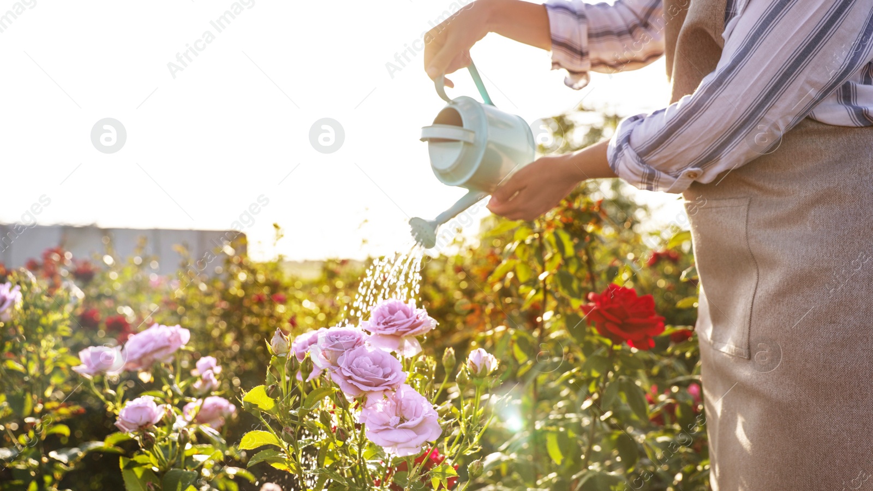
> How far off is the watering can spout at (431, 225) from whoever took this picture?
Roughly 114.3 centimetres from the viewpoint.
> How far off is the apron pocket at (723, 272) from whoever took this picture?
Roughly 105.9 centimetres from the viewpoint.
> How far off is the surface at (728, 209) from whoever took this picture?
Roughly 102.6 centimetres from the viewpoint.
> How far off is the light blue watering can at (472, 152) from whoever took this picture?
Roughly 119.1 centimetres from the viewpoint.
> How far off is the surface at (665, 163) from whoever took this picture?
Roughly 102.8 centimetres from the viewpoint.
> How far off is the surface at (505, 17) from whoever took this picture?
Roughly 136.9 centimetres from the viewpoint.
